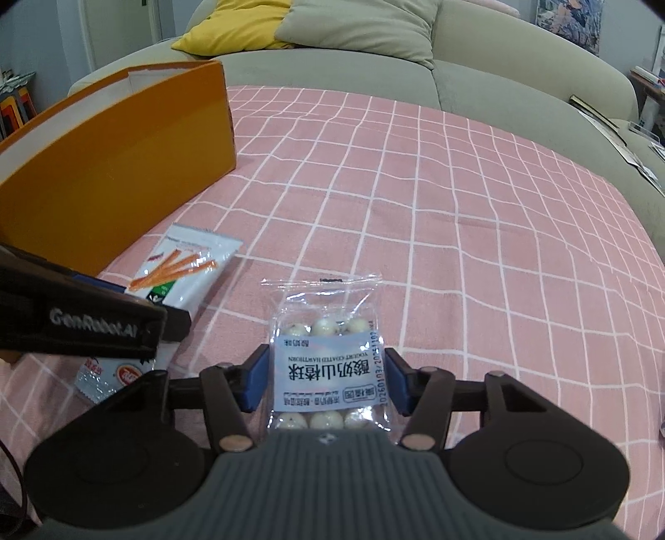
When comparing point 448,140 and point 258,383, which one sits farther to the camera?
point 448,140

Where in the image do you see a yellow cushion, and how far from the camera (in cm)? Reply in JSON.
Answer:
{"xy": [233, 25], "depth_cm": 67.7}

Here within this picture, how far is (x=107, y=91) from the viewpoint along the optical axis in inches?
10.47

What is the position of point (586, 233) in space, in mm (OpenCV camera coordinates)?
(285, -53, 254)

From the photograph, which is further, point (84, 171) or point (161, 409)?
point (84, 171)

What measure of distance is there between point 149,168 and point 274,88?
1.182 feet

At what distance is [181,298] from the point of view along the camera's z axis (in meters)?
0.165

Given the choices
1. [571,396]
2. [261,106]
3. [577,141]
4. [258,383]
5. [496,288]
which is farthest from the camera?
[577,141]

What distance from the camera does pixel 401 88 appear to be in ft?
1.660

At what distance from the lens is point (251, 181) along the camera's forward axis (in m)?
0.276

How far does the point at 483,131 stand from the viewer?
388mm

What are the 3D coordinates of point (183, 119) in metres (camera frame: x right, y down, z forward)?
(-0.119, -0.132, 0.209)

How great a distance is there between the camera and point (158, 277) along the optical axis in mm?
173

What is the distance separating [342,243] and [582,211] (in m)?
0.315

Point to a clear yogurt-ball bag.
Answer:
[328, 366]

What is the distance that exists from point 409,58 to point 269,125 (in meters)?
0.589

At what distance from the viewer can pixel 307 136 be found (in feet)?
1.106

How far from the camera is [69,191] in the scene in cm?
15.2

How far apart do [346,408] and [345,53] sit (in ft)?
2.730

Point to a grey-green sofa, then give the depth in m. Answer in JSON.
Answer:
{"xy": [498, 62], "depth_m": 0.764}
